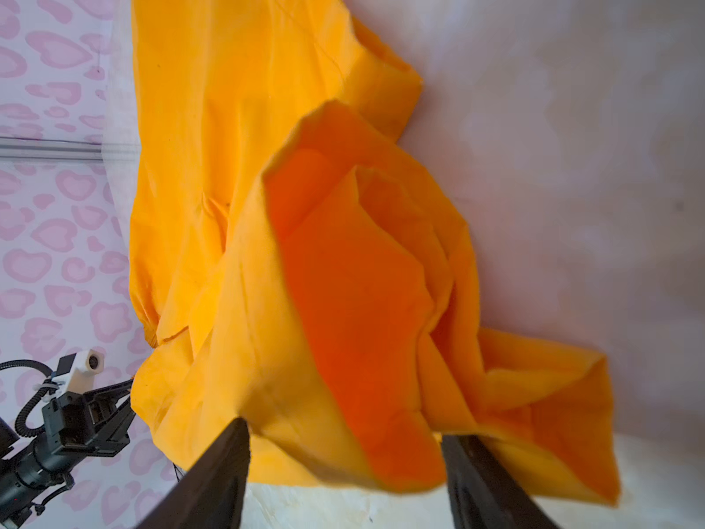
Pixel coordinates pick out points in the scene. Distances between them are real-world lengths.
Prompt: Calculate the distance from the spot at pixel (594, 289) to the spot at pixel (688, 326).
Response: Approx. 0.8 in.

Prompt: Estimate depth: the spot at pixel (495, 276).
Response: Approx. 4.1 in.

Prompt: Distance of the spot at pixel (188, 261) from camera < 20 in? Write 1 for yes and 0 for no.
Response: 1

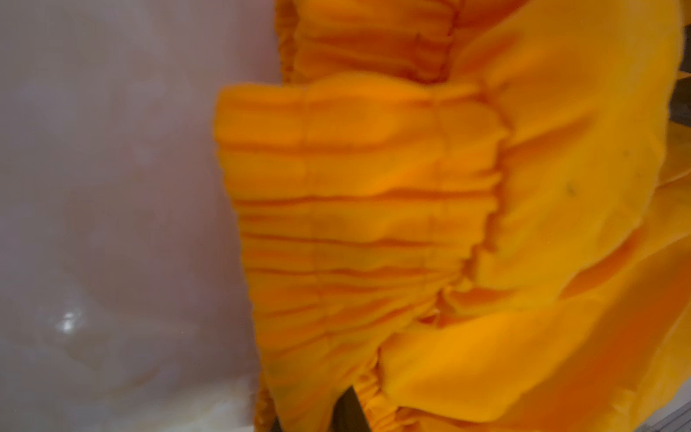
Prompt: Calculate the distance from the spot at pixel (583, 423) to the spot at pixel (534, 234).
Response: Approx. 4.5 in.

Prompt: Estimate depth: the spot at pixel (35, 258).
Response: Approx. 2.5 in.

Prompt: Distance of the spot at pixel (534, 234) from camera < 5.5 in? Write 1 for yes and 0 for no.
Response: 1

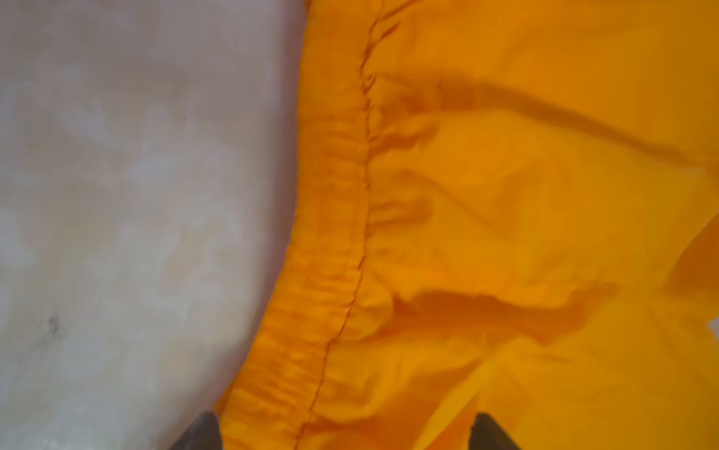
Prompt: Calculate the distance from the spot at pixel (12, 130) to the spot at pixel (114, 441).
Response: Approx. 5.5 in.

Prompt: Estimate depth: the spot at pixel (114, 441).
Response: Approx. 6.8 in.

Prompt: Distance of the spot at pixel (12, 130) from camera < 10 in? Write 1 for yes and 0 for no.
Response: 1

